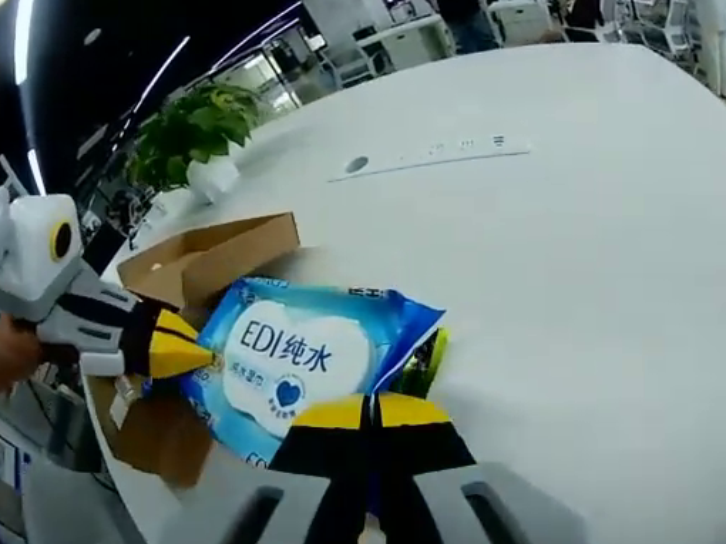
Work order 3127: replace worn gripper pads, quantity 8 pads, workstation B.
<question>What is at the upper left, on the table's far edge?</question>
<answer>A green potted plant</answer>
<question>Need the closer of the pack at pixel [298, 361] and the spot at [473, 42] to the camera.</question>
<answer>pack at pixel [298, 361]</answer>
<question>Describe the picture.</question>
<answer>Two robot grippers with yellow tips are at a blue pack of wipes beside an open cardboard box on a white table in an office.</answer>
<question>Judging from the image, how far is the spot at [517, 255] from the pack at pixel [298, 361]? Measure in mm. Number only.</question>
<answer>177</answer>
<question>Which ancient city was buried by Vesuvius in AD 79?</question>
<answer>Pompeii</answer>
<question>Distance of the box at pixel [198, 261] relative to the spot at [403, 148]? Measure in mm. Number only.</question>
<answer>319</answer>
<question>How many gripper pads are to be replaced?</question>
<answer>The work order calls for 8 pads.</answer>
